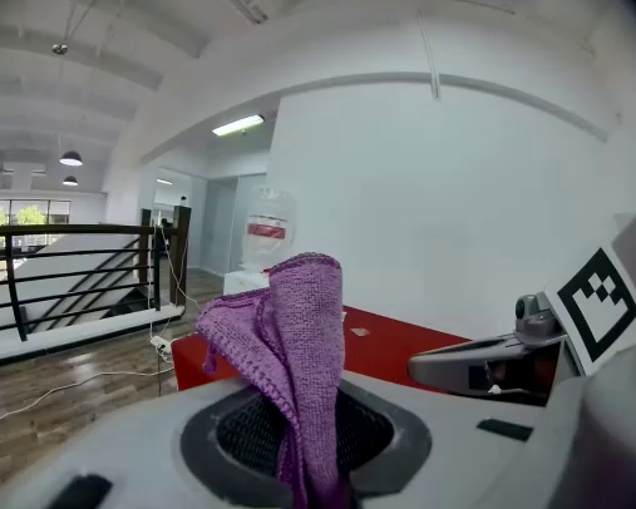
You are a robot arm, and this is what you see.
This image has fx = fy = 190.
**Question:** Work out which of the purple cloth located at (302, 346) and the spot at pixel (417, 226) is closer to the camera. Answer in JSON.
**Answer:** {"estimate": "purple cloth located at (302, 346)"}

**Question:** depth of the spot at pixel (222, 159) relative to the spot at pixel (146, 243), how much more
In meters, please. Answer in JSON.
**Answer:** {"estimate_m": 1.80}

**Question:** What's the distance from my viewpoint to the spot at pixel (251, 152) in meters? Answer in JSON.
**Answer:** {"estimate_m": 3.51}

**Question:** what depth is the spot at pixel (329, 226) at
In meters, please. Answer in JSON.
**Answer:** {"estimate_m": 1.09}

